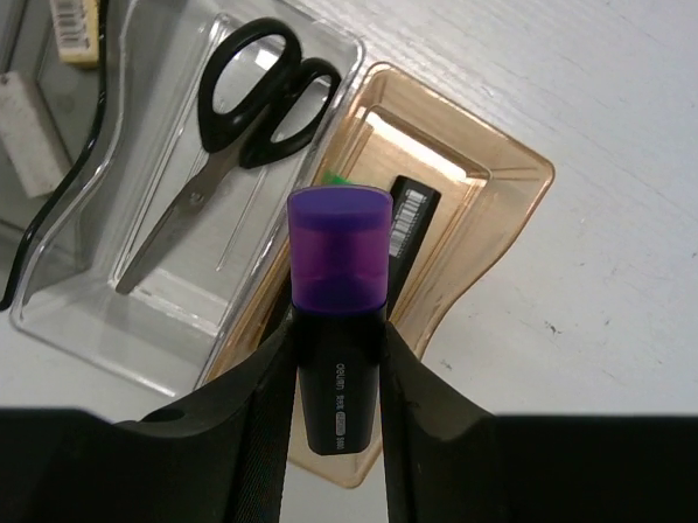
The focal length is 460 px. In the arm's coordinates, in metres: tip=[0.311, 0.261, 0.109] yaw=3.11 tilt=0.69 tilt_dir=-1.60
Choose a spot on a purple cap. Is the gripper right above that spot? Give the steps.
Purple cap: at (340, 276)
Going straight down, the gripper lands at: (339, 333)
Error right in the picture ≈ 0.001 m
Error up in the picture ≈ 0.024 m
Picture right, in the arm's axes = (cos(yaw), sin(yaw)) = (cos(3.11), sin(3.11)) = (-1.000, 0.032)
Picture up, in the arm's axes = (-sin(yaw), cos(yaw)) = (-0.032, -1.000)
Move = error right · picture right + error up · picture up = 0.001 · (-1.000, 0.032) + 0.024 · (-0.032, -1.000) = (-0.002, -0.024) m
Goal = tip + move = (0.311, 0.261) + (-0.002, -0.024) = (0.309, 0.237) m
Distance to move = √((-0.002)² + (-0.024)²) = 0.024 m
Lined up (within 0.02 m)? 0.024 ≥ 0.02, so no
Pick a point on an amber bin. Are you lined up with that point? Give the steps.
Amber bin: at (498, 193)
Going straight down, the gripper lands at: (339, 333)
Error right in the picture ≈ 0.073 m
Error up in the picture ≈ 0.046 m
Picture right, in the arm's axes = (cos(yaw), sin(yaw)) = (cos(3.11), sin(3.11)) = (-1.000, 0.032)
Picture up, in the arm's axes = (-sin(yaw), cos(yaw)) = (-0.032, -1.000)
Move = error right · picture right + error up · picture up = 0.073 · (-1.000, 0.032) + 0.046 · (-0.032, -1.000) = (-0.074, -0.044) m
Goal = tip + move = (0.311, 0.261) + (-0.074, -0.044) = (0.237, 0.217) m
Distance to move = √((-0.074)² + (-0.044)²) = 0.086 m
Lined up (within 0.02 m)? 0.086 ≥ 0.02, so no
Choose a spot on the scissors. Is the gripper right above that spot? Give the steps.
Scissors: at (236, 111)
Going straight down, the gripper lands at: (339, 333)
Error right in the picture ≈ -0.047 m
Error up in the picture ≈ 0.079 m
Picture right, in the arm's axes = (cos(yaw), sin(yaw)) = (cos(3.11), sin(3.11)) = (-1.000, 0.032)
Picture up, in the arm's axes = (-sin(yaw), cos(yaw)) = (-0.032, -1.000)
Move = error right · picture right + error up · picture up = -0.047 · (-1.000, 0.032) + 0.079 · (-0.032, -1.000) = (0.044, -0.081) m
Goal = tip + move = (0.311, 0.261) + (0.044, -0.081) = (0.355, 0.180) m
Distance to move = √(0.044² + (-0.081)²) = 0.092 m
Lined up (within 0.02 m)? 0.092 ≥ 0.02, so no
